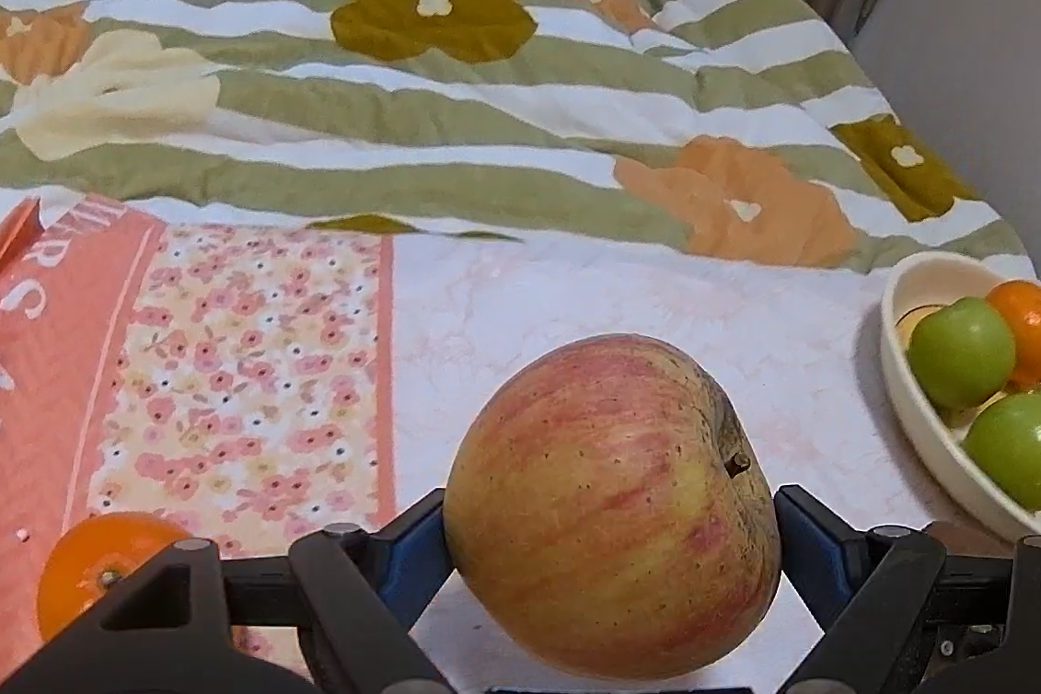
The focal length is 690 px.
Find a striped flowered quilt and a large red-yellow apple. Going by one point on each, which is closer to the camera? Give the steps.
Striped flowered quilt: at (410, 93), depth ≈ 67.5 cm
Large red-yellow apple: at (613, 506), depth ≈ 10.8 cm
Depths: 10.8 < 67.5
Closer to the camera: large red-yellow apple
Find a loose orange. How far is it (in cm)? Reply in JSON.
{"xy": [102, 566], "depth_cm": 12.5}
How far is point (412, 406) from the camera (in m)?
0.24
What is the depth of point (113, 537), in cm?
13.3
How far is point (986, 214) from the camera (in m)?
0.83
